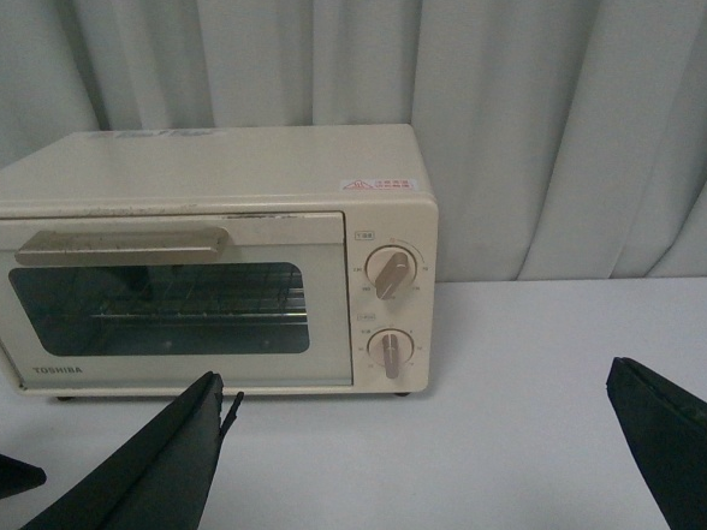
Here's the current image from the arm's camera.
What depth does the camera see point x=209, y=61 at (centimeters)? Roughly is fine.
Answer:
44
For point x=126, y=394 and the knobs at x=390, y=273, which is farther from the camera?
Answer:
point x=126, y=394
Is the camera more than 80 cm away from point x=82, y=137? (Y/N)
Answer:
N
